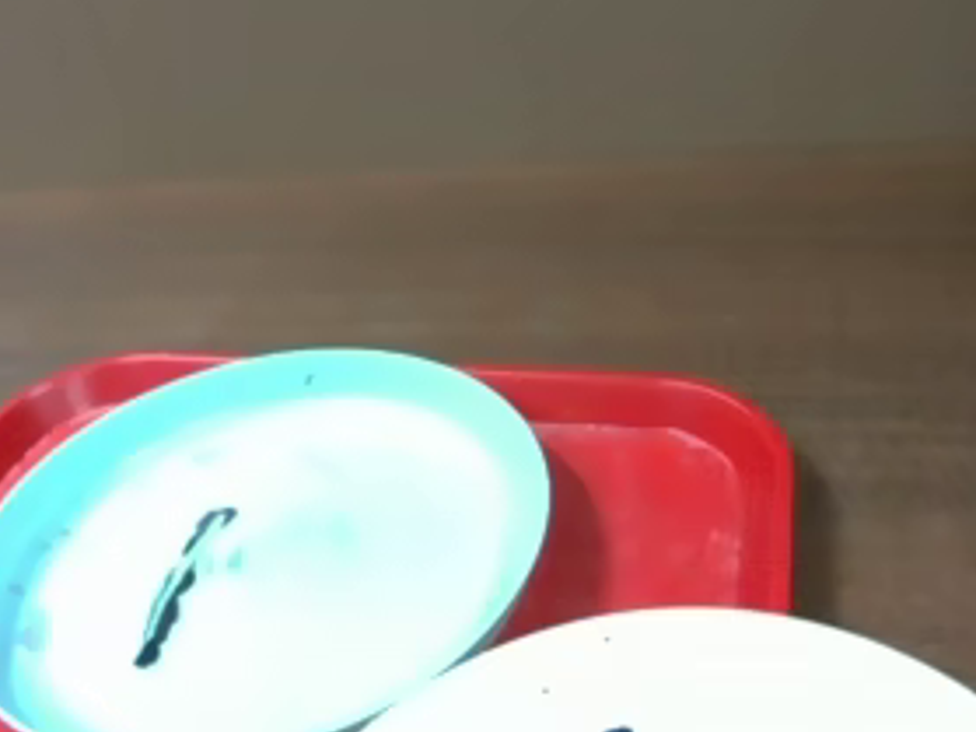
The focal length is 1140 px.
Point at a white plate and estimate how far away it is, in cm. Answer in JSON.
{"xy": [257, 555], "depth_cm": 37.5}
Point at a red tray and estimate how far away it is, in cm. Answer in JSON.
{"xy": [669, 457], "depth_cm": 39.7}
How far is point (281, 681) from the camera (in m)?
0.327
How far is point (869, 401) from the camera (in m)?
0.410
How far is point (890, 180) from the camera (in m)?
0.561
